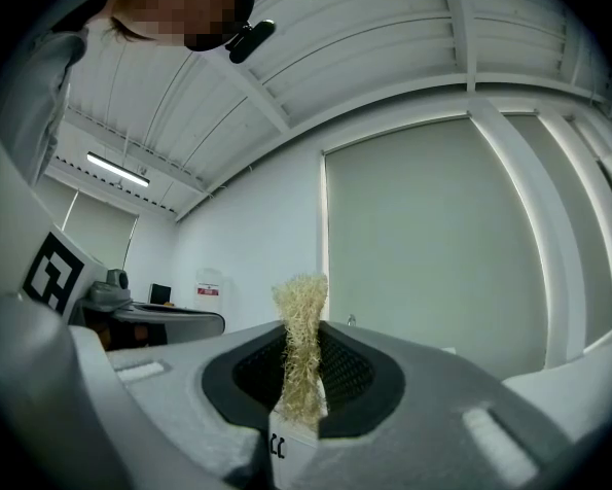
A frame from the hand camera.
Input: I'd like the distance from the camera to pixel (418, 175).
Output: Roughly 95.6 cm from the viewpoint.
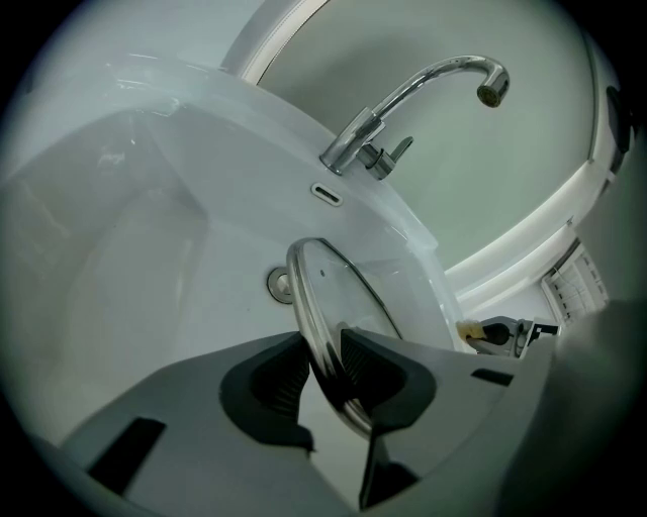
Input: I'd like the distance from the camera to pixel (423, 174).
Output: Roughly 42.8 cm from the viewpoint.
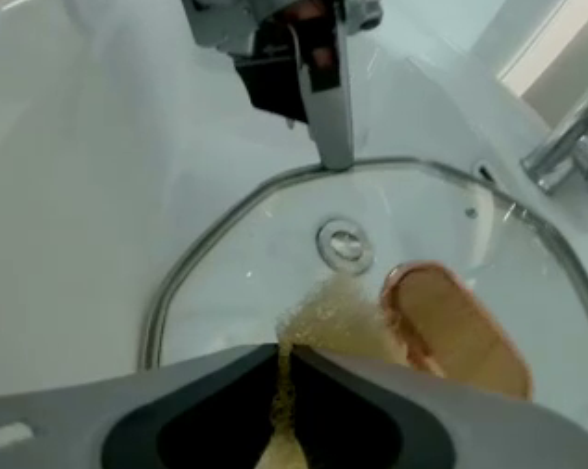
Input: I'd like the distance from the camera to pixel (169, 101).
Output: Roughly 28.4 cm from the viewpoint.
